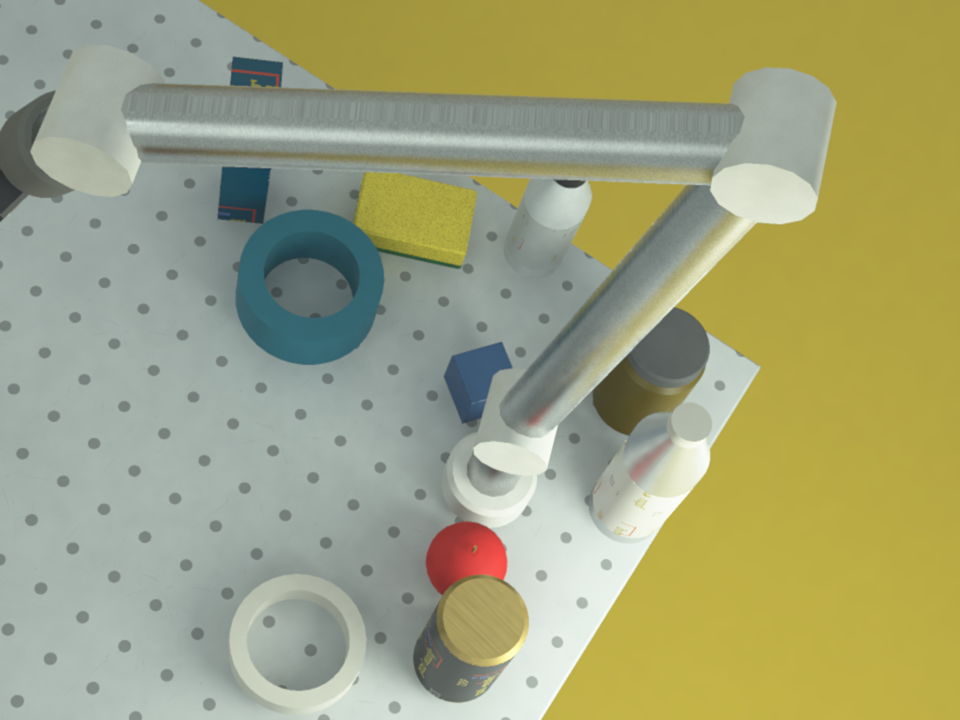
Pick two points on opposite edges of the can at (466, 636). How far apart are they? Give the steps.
True size: about 6.2 cm
Edge pixels: (431, 616), (509, 661)
Size in pixels = sqrt((509 - 431)^2 + (661 - 616)^2) = 90 px
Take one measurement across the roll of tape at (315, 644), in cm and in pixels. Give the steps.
True size: about 10.1 cm
Edge pixels: (228, 644), (365, 644)
Size in pixels = 365 - 228 = 137 px
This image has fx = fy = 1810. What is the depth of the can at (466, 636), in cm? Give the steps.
Distance from the camera = focal length * true size / size in pixels = 1810 * 6.2 / 90 = 124.7 cm
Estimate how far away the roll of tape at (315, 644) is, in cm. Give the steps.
Distance from the camera = focal length * true size / size in pixels = 1810 * 10.1 / 137 = 133.4 cm
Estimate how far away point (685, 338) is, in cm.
138.5
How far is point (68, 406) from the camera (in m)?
1.40
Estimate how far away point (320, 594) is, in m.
1.35
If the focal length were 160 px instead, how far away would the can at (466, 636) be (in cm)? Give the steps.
Distance from the camera = focal length * true size / size in pixels = 160 * 6.2 / 90 = 11.0 cm
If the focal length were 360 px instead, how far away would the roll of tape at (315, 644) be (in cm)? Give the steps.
Distance from the camera = focal length * true size / size in pixels = 360 * 10.1 / 137 = 26.5 cm
